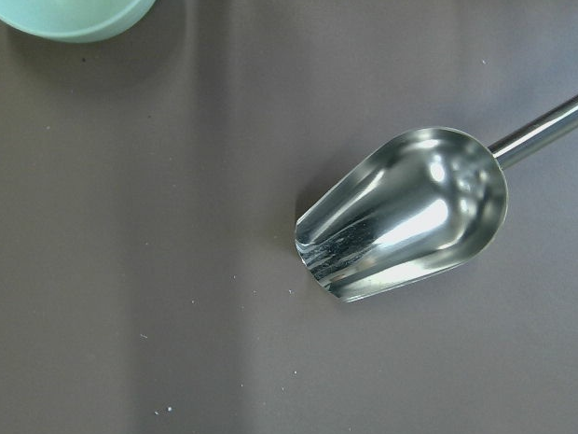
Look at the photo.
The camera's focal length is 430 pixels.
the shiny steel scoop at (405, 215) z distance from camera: 0.30 m.
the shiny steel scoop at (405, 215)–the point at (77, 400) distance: 0.29 m.
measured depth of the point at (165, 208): 0.33 m.
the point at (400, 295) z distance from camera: 0.33 m.
